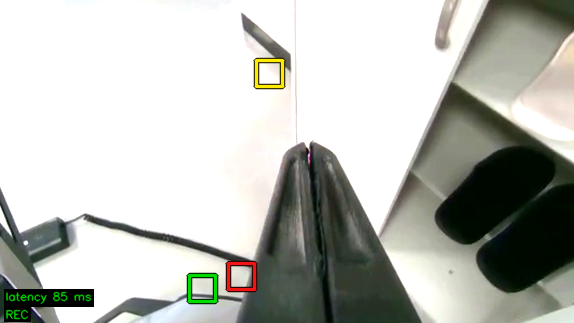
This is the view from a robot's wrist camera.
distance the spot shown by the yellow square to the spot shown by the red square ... 69.1 centimetres
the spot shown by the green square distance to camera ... 82.4 centimetres
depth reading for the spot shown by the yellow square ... 121.4 centimetres
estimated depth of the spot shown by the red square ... 84.4 centimetres
